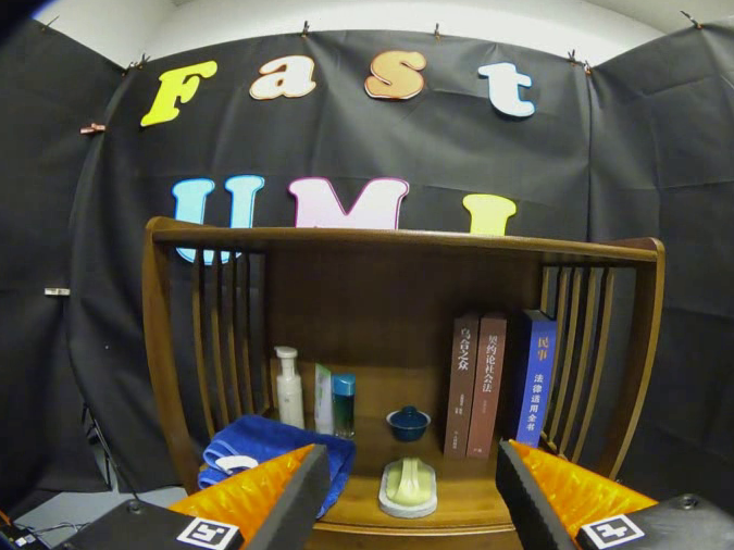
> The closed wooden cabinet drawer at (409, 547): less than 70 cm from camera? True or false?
true
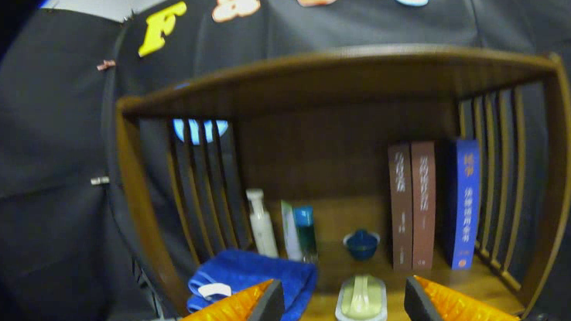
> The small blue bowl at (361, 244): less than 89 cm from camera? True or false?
true
